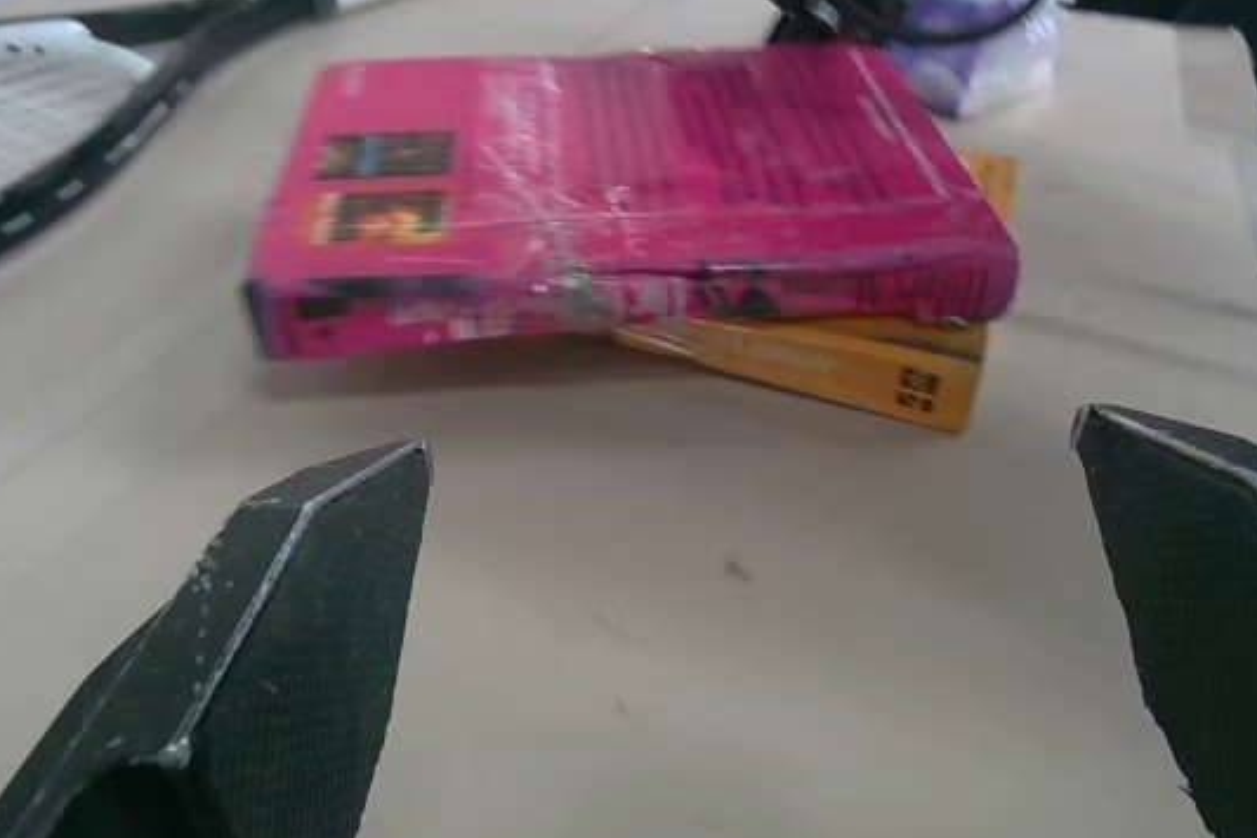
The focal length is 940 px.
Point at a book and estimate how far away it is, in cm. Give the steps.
Position in the image: (619, 173)
Endpoints: (263, 213), (969, 175)
Span in pixels = √((969 - 263)² + (213 - 175)²) = 707 px
Physical span ≈ 23.1 cm
Distance from the camera = focal length · physical span / span in pixels = 940 · 23.1 / 707 = 30.7 cm
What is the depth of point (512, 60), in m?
0.387
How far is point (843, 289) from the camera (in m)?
0.278
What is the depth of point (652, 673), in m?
0.207
